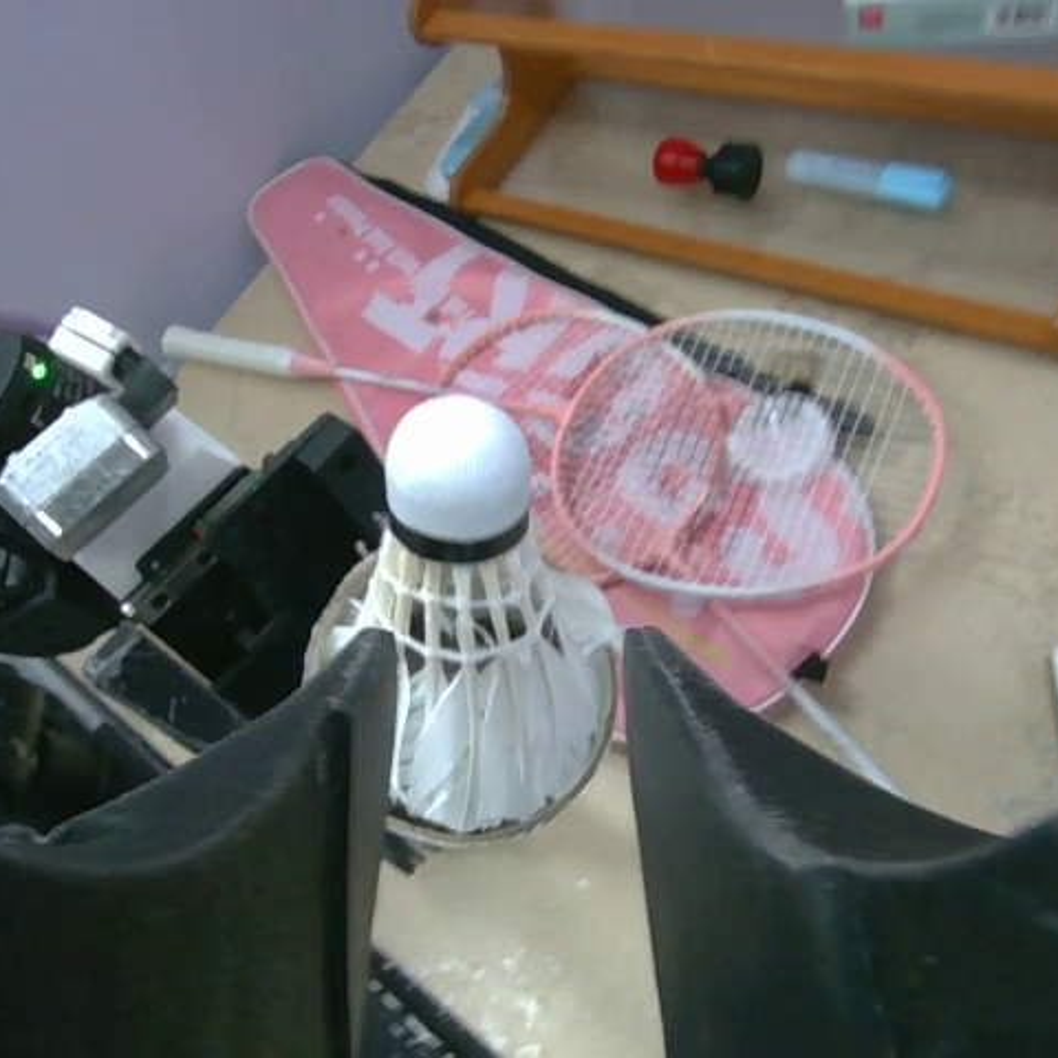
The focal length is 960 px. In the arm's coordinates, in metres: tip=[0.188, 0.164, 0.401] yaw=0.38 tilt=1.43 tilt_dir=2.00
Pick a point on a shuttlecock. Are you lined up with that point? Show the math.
Shuttlecock: at (505, 629)
Going straight down, the gripper lands at: (811, 955)
Gap right in the picture ~ -0.013 m
Gap up in the picture ~ 0.017 m
Picture right, in the arm's axes = (cos(yaw), sin(yaw)) = (cos(0.38), sin(0.38)) = (0.929, 0.371)
Picture up, in the arm's axes = (-sin(yaw), cos(yaw)) = (-0.371, 0.929)
Move = gap right * picture right + gap up * picture up = -0.013 * (0.929, 0.371) + 0.017 * (-0.371, 0.929) = (-0.018, 0.011) m
New position = tip + move = (0.188, 0.164) + (-0.018, 0.011) = (0.170, 0.175) m
Length of the move = sqrt((-0.018)**2 + 0.011**2) = 0.021 m
Lined up (within 0.02 m)? 0.021 >= 0.02, so no
